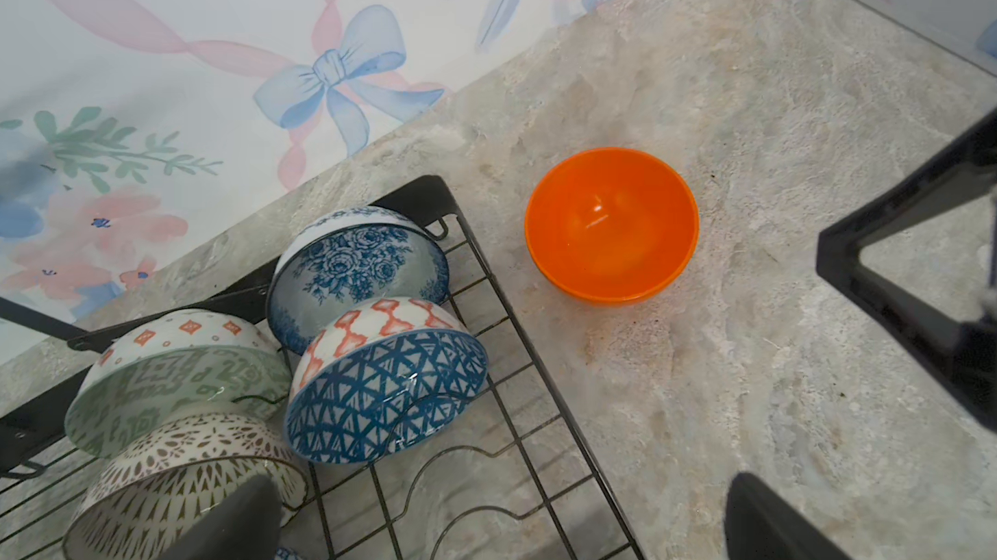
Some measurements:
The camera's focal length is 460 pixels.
Q: How far must I translate sideways so my jaws align with the spot located at (175,389), in inches?
A: 7.4 inches left
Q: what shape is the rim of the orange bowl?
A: Round
Q: Where is the brown-patterned bowl located at (168,489) left-right relative to the gripper fingers, and how far, in inches?
A: 8.2 inches left
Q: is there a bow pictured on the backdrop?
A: Yes, a blue one
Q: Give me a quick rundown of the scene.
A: Several patterned bowls are tilted in a black wire rack on a mottled stone-look surface, with a plain orange bowl sitting outside the rack. Behind them is a white backdrop with pastel flowers and ribbon bows. Dark, blurry parts, probably the gripper, show at the right and bottom edges.
Q: Would a 4 inches advance of the TCP along its approach vector fall short of the spot located at (175,389)?
A: yes
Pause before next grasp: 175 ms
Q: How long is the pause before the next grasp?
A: 175 ms
